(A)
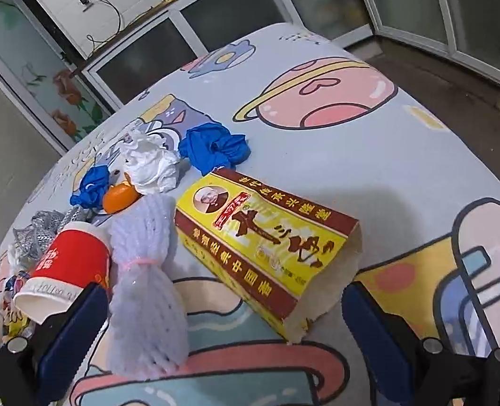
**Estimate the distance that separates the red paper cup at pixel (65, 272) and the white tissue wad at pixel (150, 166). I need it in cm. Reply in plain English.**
I get 12.2 centimeters.

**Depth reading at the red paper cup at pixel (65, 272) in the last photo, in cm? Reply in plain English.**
18.3 centimeters or so.

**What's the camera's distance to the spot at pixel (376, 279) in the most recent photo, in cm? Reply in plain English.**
The spot at pixel (376, 279) in the most recent photo sits about 13.3 centimeters away.

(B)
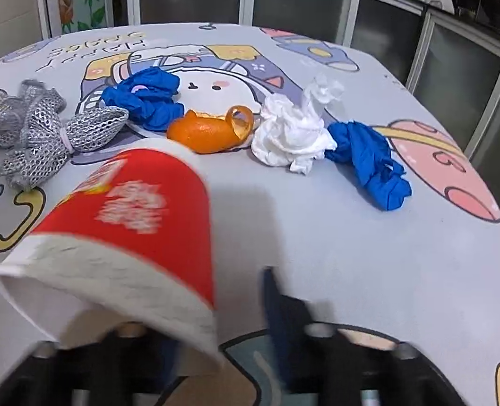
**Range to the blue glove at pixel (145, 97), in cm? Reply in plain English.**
The depth is 21.3 centimeters.

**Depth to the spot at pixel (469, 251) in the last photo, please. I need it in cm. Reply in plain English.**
Close to 16.9 centimeters.

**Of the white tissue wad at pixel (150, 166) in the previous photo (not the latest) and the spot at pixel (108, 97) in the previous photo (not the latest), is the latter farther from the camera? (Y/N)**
Y

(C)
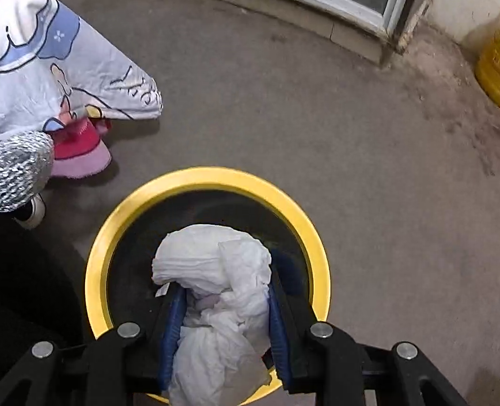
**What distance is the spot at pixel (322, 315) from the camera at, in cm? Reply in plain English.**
I'd say 27.4 centimeters.

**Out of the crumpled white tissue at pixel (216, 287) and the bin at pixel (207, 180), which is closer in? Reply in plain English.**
The crumpled white tissue is nearer the lens.

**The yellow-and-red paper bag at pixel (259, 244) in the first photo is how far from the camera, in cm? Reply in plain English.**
Its depth is about 14.0 centimeters.

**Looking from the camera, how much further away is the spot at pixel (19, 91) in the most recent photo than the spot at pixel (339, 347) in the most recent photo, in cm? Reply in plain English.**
Close to 18.0 centimeters.

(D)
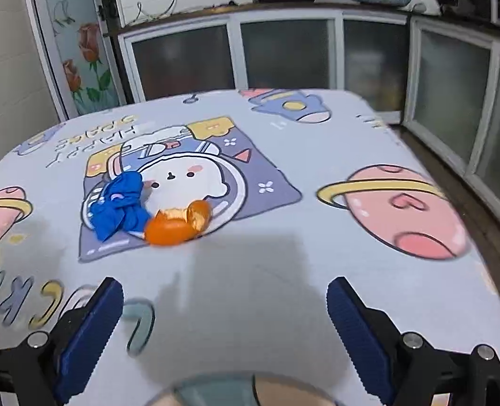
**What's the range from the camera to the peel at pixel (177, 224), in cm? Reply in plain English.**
Estimated at 25.8 centimeters.

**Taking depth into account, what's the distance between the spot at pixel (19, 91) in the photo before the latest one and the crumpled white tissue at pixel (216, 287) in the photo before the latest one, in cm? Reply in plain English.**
34.9 centimeters or so.

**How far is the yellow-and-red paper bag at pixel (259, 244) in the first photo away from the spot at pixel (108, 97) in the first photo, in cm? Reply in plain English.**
Looks like 135.3 centimeters.

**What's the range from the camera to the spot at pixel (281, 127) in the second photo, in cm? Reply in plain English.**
Estimated at 17.2 centimeters.

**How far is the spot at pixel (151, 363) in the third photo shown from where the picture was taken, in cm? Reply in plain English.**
About 6.8 centimeters from the camera.

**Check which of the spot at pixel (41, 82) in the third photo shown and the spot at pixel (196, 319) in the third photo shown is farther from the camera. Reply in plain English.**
The farther one is the spot at pixel (41, 82) in the third photo shown.

